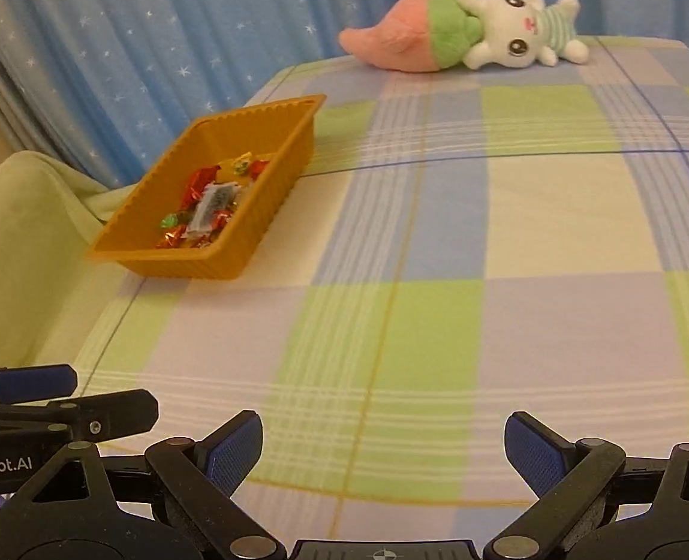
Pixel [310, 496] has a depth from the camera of 261 mm.
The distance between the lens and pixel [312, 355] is 340 mm.
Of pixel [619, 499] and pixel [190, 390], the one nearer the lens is pixel [619, 499].
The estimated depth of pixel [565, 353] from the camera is 272 mm.
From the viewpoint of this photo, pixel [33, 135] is 1141 mm away.
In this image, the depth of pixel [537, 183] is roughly 396 mm.
